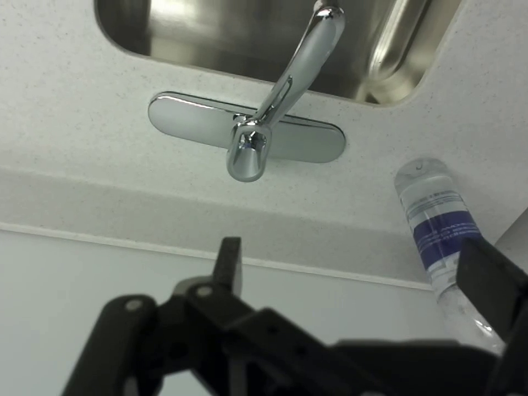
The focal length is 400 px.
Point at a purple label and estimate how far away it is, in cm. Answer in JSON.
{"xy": [440, 232], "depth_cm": 48.0}
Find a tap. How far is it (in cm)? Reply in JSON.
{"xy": [247, 153], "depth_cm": 42.7}
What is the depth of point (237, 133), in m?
0.434
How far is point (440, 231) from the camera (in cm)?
48.2
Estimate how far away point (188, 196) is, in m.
0.599
